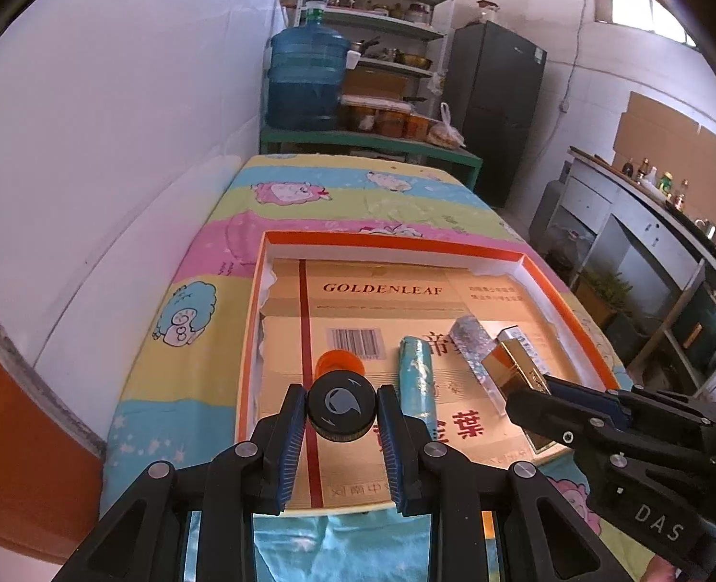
[request] For the log: distance between the spot at 199,348 and the spot at 520,473? Report lengths in inches. Number only.
[reply] 7.9
[request] How far would I have to move to get from the spot at 368,333 to the spot at 564,269 in a straight line? Report lengths in inches. Number only.
[reply] 61.3
[request] For this image, determine the depth of the spot at 564,269. Report lengths in inches. Number only.
[reply] 51.4
[request] Estimate depth: the spot at 199,348. Report lengths in inches. Number only.
[reply] 7.3
[request] how far away is the spot at 559,199 from the camera in this shot
Report lengths in inches. Number only.
[reply] 48.9
[request] Can you tell how far the spot at 368,333 is from the camera? Report lengths in inches. Number only.
[reply] 8.5
[request] What distance separates the spot at 249,433 from the camera? Report lengths in inches. Number only.
[reply] 5.3
